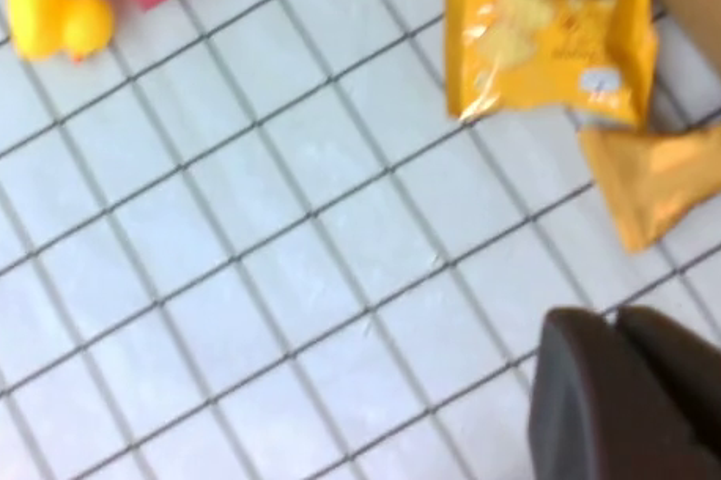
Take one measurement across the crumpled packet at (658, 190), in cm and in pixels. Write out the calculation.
Physical span ≈ 4.4 cm
Edge pixels: (655, 133), (661, 237)
Span in the image = √((661 − 655)² + (237 − 133)²) = 104 px
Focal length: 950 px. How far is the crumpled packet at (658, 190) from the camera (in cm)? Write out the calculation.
Distance from the camera = focal length × physical span / span in the image = 950 × 4.4 / 104 = 40.2 cm
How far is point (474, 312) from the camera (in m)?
0.419
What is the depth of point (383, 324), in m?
0.423
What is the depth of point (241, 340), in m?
0.428
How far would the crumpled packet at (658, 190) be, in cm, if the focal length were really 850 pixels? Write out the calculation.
Distance from the camera = focal length × physical span / span in the image = 850 × 4.4 / 104 = 36.0 cm
